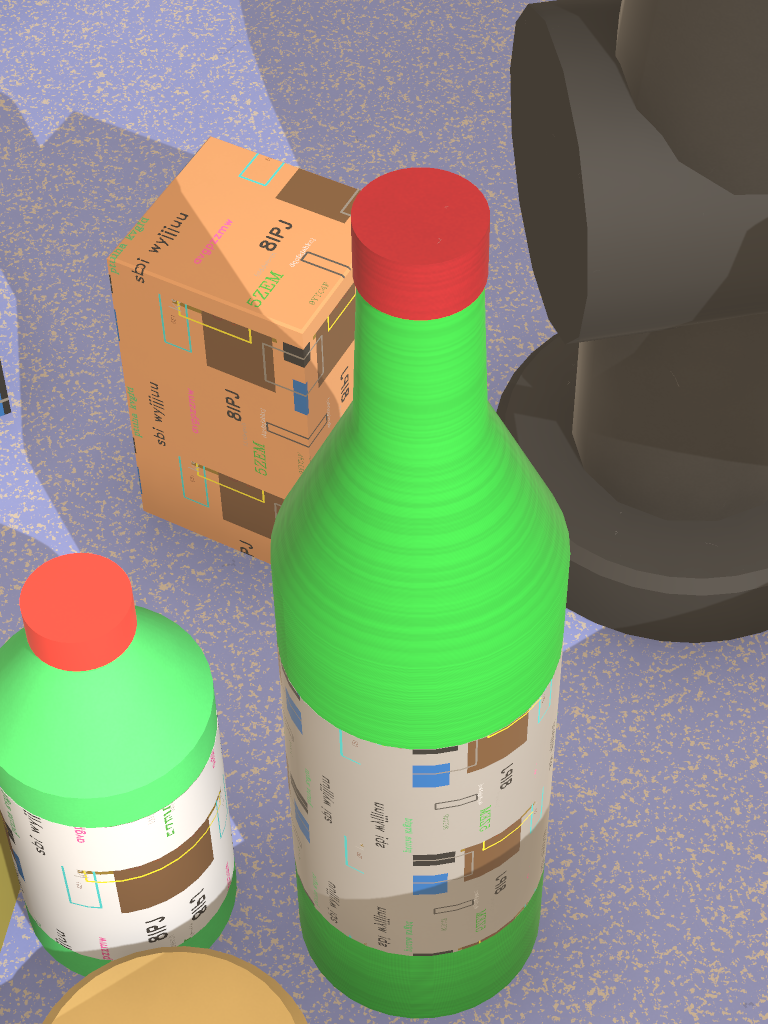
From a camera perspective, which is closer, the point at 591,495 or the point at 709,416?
the point at 709,416

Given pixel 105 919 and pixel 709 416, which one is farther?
pixel 709 416

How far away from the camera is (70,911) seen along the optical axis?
0.686 meters

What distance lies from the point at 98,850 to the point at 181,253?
7.69 inches

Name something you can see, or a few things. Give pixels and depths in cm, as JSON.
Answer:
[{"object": "bottle", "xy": [420, 632], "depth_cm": 55.9}]

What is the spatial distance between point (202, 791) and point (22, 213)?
0.348 m

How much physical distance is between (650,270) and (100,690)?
0.197m

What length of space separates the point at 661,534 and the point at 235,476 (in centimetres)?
14.5

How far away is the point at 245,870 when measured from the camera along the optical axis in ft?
2.433

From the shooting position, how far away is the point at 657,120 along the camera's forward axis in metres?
0.649

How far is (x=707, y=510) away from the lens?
0.780m

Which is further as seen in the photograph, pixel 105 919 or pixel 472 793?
pixel 105 919

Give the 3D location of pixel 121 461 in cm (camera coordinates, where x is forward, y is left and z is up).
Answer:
(85.0, 9.6, 1.9)

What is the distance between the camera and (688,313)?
2.258ft

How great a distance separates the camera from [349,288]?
73.6 cm

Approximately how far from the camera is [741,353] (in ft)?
2.361

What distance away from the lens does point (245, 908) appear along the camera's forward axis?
0.733 metres

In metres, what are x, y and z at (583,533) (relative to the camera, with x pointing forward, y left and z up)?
(0.782, -0.067, -0.007)
